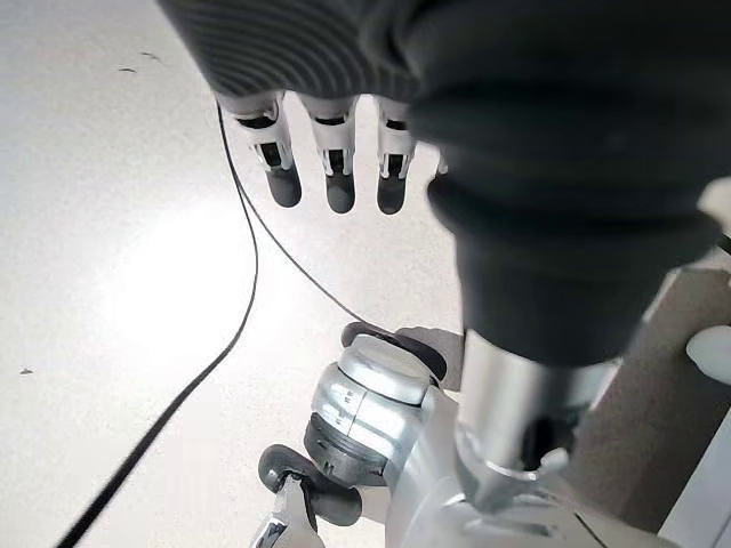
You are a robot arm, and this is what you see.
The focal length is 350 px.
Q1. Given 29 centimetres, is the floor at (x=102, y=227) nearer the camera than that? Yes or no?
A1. no

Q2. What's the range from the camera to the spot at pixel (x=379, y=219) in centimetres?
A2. 69.2 centimetres

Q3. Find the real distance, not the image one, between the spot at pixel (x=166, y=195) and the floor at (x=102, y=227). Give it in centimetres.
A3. 13.5 centimetres

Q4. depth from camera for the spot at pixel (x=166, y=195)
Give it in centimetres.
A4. 68.0 centimetres

